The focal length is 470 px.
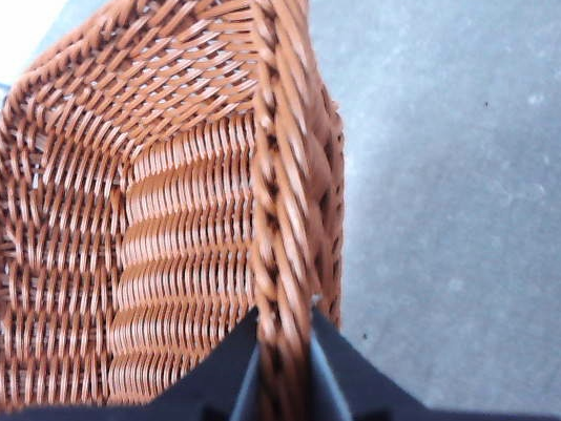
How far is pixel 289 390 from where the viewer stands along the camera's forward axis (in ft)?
0.351

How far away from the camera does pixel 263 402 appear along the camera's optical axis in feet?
0.350

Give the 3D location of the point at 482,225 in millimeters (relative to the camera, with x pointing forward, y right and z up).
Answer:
(382, 164, -12)

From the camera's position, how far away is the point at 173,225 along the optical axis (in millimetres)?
250

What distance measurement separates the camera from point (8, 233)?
25.8 centimetres

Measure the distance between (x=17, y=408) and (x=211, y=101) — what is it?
0.599 feet

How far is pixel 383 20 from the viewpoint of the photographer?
0.527 m

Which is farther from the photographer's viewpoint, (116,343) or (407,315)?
(407,315)

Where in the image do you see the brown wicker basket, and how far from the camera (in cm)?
(156,237), 25.7 cm

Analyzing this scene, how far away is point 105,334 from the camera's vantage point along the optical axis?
26.5 centimetres

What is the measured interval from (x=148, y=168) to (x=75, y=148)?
45mm

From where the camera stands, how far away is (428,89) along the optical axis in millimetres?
462

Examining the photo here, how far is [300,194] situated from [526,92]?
1.239 ft

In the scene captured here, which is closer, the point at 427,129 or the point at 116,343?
the point at 116,343

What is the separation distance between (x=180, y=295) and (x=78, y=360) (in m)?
0.074

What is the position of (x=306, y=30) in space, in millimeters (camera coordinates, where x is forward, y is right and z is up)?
(133, 7, 50)

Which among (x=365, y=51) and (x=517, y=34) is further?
(x=365, y=51)

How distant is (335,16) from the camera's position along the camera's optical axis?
563 mm
